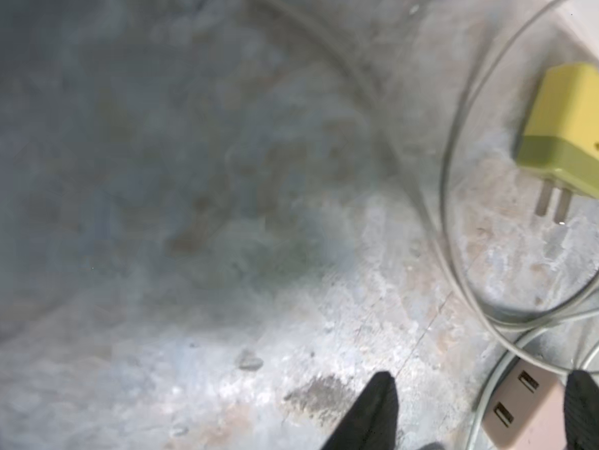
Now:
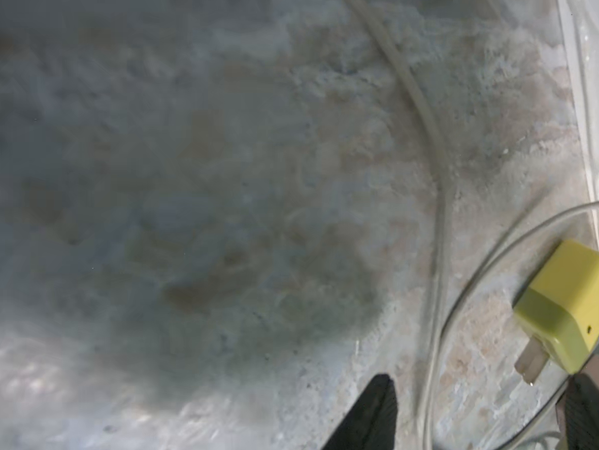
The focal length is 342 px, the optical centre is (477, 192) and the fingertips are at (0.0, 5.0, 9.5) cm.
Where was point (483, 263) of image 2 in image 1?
[452, 131]
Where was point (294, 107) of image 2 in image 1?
[170, 63]
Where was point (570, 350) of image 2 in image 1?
[582, 174]
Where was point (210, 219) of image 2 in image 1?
[164, 181]
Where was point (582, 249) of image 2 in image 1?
[559, 70]
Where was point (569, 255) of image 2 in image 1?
[548, 83]
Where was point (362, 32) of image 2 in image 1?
out of view
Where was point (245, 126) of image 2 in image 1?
[142, 97]
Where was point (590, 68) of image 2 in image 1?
out of view
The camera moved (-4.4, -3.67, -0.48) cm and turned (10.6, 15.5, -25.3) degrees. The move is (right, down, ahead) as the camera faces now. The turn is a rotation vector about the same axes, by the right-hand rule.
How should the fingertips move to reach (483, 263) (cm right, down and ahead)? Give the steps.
Match in image 1: (452, 131)
Lens distortion: small
Corrected for the turn = (452, 131) rotated by (-10.6, -15.5, 25.3) degrees = (375, 166)
Shift in x = 375 - 483 = -108 px
Pixels from centre = 375 - 477 = -102 px
Depth = (focal length × move right - pixels from centre × move ahead) / shift = (342 × (-4.4) - (-102) × (-0.48)) / (-108) = (-1504.8 - 48.96) / (-108) = -1553.76 / (-108) = 14.4 cm
Right of the camera ≈ 0.2 cm
Down from the camera ≈ 2.8 cm
From the fingertips = (right, down, depth) - fingertips = (0.2, 2.8, 14.4) - (0.0, 5.0, 9.5) = (0.2, -2.2, 4.9) cm
If I closed now, would that point be between the fingertips? no
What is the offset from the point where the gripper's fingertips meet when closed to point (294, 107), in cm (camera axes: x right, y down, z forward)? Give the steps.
Match in image 1: (170, 63)
Lens distortion: small
Corrected for the turn = (170, 63) rotated by (-10.6, -15.5, 25.3) degrees = (100, -59)
Shift in x = 100 - 294 = -194 px
Pixels from centre = 100 - 477 = -377 px
Depth = (focal length × move right - pixels from centre × move ahead) / shift = (342 × (-4.4) - (-377) × (-0.48)) / (-194) = (-1504.8 - 180.96) / (-194) = -1685.76 / (-194) = 8.7 cm
Right of the camera ≈ -4.6 cm
Down from the camera ≈ -2.0 cm
From the fingertips = (right, down, depth) - fingertips = (-4.6, -2.0, 8.7) - (0.0, 5.0, 9.5) = (-4.6, -7.0, -0.8) cm
If I closed now, would that point be between the fingertips? no
